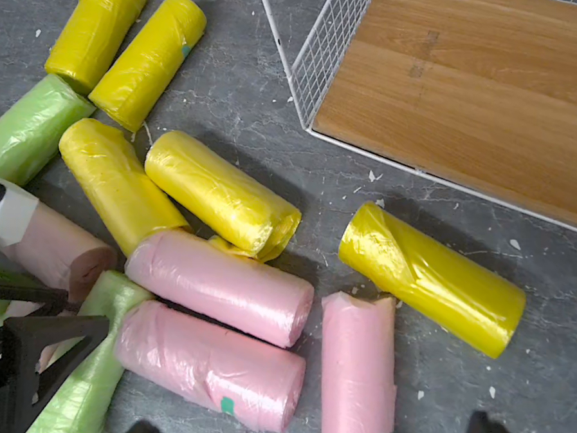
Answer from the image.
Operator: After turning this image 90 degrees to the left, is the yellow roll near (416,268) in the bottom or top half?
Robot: top
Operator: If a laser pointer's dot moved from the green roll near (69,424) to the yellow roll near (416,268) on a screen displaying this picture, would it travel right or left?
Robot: right
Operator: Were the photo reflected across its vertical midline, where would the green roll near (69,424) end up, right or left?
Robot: right
